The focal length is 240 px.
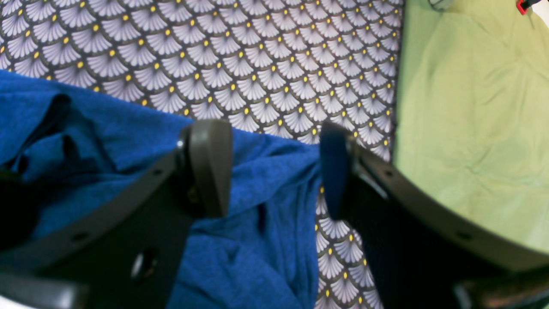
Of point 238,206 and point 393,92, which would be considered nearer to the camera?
point 238,206

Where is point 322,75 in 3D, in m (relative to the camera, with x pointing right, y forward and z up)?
(0.057, 0.284, 0.096)

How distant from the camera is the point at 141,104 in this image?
21.6 cm

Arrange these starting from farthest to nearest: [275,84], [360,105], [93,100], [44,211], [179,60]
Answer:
[360,105], [275,84], [179,60], [93,100], [44,211]

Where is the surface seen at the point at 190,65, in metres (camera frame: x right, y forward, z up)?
(-0.085, 0.236, 0.089)

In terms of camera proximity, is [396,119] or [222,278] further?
[396,119]

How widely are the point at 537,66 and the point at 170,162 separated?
0.640 m

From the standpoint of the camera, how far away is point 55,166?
17.3cm

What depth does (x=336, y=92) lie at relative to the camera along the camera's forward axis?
11.24 inches

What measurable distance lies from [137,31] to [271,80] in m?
0.139

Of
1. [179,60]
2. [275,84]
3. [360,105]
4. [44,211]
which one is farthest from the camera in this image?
[360,105]

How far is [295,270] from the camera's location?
22.7 centimetres

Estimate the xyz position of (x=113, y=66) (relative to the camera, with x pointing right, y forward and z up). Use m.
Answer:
(-0.147, 0.213, 0.080)

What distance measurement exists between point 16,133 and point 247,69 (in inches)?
7.73

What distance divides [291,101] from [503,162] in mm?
339

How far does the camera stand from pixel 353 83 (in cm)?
29.7

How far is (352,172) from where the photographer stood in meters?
0.085

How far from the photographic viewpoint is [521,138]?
0.366 m

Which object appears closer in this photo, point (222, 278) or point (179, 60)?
point (222, 278)

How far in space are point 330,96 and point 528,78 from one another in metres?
0.402

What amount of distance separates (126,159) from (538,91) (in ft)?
2.101

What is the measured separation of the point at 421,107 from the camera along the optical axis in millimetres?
314

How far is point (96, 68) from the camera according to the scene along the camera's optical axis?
0.209 m
